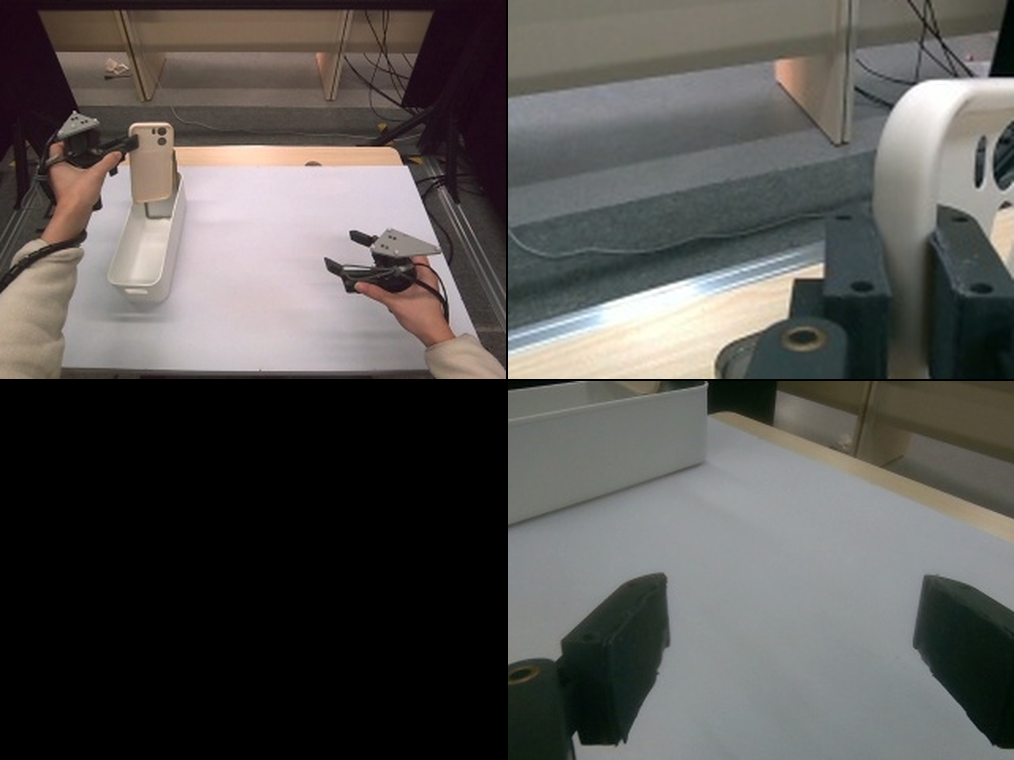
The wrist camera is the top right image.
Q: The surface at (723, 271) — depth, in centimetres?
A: 142.5 cm.
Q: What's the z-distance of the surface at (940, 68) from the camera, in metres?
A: 2.039 m.
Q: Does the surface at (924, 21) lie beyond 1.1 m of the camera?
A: Yes.
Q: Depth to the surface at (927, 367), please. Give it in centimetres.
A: 9.7 cm.
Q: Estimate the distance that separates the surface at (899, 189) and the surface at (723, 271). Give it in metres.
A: 1.349 m.
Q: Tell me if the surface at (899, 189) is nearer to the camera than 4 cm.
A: No.
